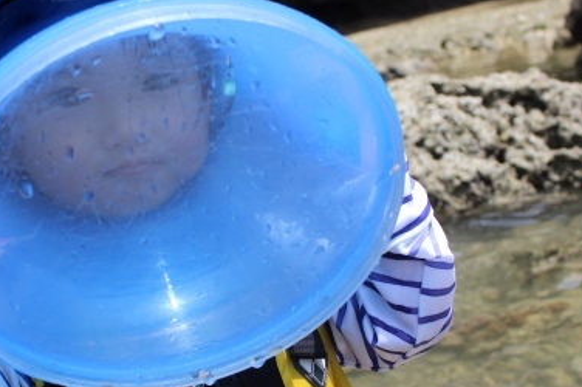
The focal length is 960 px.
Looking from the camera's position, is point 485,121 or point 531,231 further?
point 485,121

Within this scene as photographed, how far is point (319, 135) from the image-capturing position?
1053 millimetres

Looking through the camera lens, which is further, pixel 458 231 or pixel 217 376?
pixel 458 231

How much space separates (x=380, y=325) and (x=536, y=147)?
9.16 ft

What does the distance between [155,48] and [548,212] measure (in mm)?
2813

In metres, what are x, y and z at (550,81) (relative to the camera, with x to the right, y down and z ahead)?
(1.06, -0.46, 4.09)

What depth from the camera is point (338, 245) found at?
1.03m

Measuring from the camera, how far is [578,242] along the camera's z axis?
308 cm

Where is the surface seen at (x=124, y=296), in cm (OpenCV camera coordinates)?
(-18, 11, 101)

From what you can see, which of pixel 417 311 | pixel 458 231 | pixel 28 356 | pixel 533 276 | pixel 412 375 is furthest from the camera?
pixel 458 231

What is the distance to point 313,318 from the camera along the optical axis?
3.25ft

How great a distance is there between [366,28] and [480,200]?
9.20 m

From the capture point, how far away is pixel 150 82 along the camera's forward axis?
3.07 feet

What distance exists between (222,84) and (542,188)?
301 cm

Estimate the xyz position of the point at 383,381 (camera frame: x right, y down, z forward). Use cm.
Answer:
(23, 47, 241)

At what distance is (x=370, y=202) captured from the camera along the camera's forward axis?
3.35 ft

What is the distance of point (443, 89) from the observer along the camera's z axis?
423 centimetres

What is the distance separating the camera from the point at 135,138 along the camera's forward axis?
96 cm

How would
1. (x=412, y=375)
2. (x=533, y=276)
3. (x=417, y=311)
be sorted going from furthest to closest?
(x=533, y=276), (x=412, y=375), (x=417, y=311)

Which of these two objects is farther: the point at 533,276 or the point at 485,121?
the point at 485,121

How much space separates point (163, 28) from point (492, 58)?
8016mm

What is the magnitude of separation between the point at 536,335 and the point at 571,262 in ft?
1.71

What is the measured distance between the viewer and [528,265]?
298 cm
